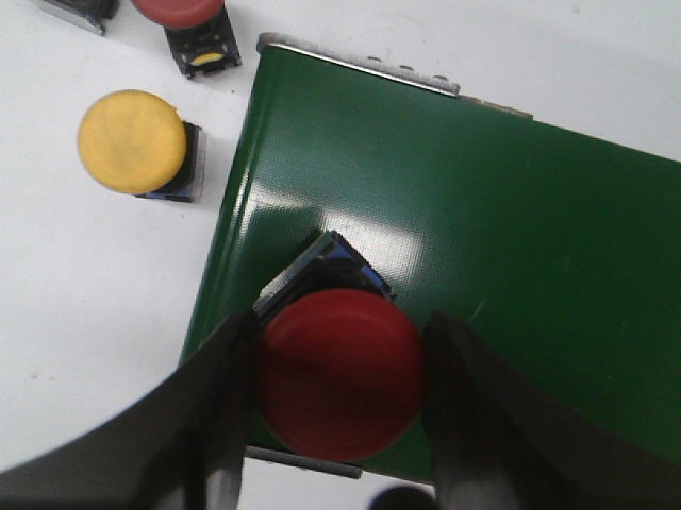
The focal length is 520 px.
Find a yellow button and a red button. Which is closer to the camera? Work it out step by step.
Yellow button: at (131, 133), depth ≈ 19.2 cm
Red button: at (342, 353), depth ≈ 11.8 cm
Comparison: 11.8 < 19.2
Closer: red button
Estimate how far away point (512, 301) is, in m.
0.21
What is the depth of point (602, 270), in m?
0.21
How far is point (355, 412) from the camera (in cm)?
11.9
